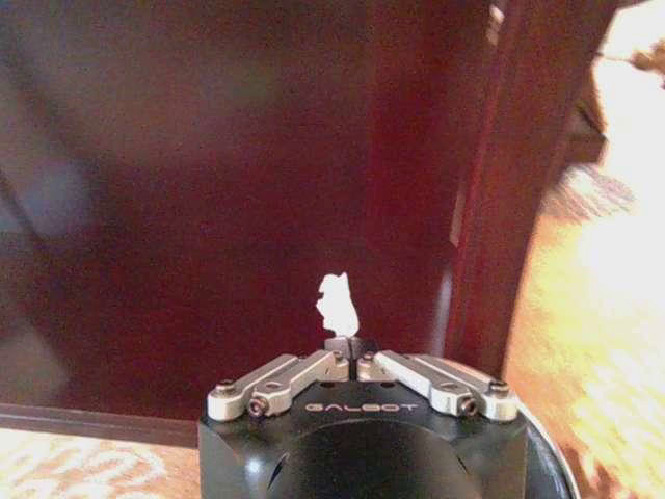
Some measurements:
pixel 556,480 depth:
33.6 centimetres
